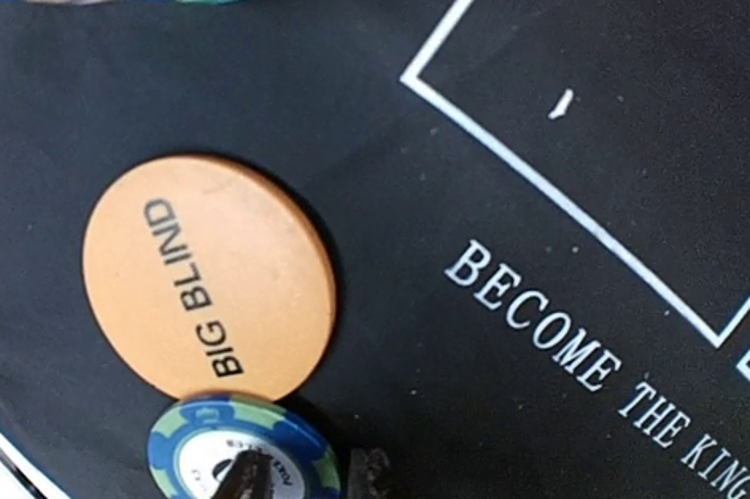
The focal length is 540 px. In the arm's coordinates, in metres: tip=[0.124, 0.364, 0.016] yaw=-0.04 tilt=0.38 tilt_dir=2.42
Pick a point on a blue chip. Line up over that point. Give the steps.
Blue chip: pixel (202, 455)
Where the gripper would land: (310, 473)
Error right in the picture ≈ -0.020 m
Error up in the picture ≈ 0.002 m
Picture right, in the arm's axes = (cos(yaw), sin(yaw)) = (cos(-0.04), sin(-0.04)) = (0.999, -0.040)
Picture up, in the arm's axes = (-sin(yaw), cos(yaw)) = (0.040, 0.999)
Move = error right * picture right + error up * picture up = -0.020 * (0.999, -0.040) + 0.002 * (0.040, 0.999) = (-0.020, 0.003) m
New position = tip + move = (0.124, 0.364) + (-0.020, 0.003) = (0.104, 0.367) m
Distance to move = sqrt((-0.020)^2 + 0.003^2) = 0.02022 m
Already lined up (within 0.02 m)? 0.02022 >= 0.02, so no
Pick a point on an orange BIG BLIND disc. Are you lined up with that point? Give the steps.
Orange BIG BLIND disc: pixel (208, 278)
Where the gripper would land: (310, 473)
Error right in the picture ≈ -0.017 m
Error up in the picture ≈ 0.038 m
Picture right, in the arm's axes = (cos(yaw), sin(yaw)) = (cos(-0.04), sin(-0.04)) = (0.999, -0.040)
Picture up, in the arm's axes = (-sin(yaw), cos(yaw)) = (0.040, 0.999)
Move = error right * picture right + error up * picture up = -0.017 * (0.999, -0.040) + 0.038 * (0.040, 0.999) = (-0.015, 0.039) m
New position = tip + move = (0.124, 0.364) + (-0.015, 0.039) = (0.109, 0.403) m
Distance to move = sqrt((-0.015)^2 + 0.039^2) = 0.042 m
Lined up (within 0.02 m)? 0.042 >= 0.02, so no
